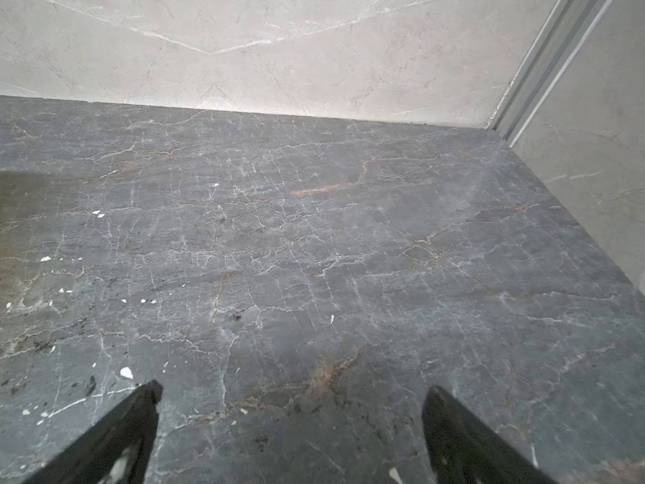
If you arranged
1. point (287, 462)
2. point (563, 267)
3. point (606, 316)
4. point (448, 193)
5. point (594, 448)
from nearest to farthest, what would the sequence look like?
1. point (287, 462)
2. point (594, 448)
3. point (606, 316)
4. point (563, 267)
5. point (448, 193)

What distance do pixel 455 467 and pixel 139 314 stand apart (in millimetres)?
189

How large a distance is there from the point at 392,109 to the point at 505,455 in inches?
16.63

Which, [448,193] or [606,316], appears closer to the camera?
[606,316]

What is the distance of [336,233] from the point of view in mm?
248

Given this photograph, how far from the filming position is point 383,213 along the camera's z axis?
27.3cm

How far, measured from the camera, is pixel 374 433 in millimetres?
156

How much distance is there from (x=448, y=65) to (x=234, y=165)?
319 millimetres

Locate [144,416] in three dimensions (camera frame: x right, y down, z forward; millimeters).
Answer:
(-55, 51, 79)

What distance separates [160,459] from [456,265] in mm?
241

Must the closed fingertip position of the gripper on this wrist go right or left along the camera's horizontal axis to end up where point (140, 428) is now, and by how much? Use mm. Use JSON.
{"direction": "left", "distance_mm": 44}

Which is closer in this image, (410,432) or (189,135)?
(410,432)

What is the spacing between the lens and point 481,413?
171mm

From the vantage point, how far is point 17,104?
0.33 metres

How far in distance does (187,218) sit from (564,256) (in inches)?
13.48

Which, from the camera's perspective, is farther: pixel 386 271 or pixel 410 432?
pixel 386 271

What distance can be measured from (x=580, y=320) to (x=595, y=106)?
244 mm

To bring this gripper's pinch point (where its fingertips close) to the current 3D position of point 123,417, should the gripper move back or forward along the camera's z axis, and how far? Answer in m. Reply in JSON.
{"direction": "back", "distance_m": 0.023}

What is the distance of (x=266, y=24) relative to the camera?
33.7 cm

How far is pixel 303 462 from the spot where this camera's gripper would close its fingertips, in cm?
7.5

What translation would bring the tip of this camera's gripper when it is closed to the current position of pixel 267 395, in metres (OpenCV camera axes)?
(-0.022, 0.035, 0.064)

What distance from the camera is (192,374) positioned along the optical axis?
0.520 feet

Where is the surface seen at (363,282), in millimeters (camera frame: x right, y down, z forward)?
(31, 30, 219)

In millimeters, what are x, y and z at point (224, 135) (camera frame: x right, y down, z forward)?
(-126, -127, 333)

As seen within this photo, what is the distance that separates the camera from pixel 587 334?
0.714 feet

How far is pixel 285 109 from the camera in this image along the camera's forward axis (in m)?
0.40

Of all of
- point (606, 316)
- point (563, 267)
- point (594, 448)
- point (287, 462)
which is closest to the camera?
point (287, 462)
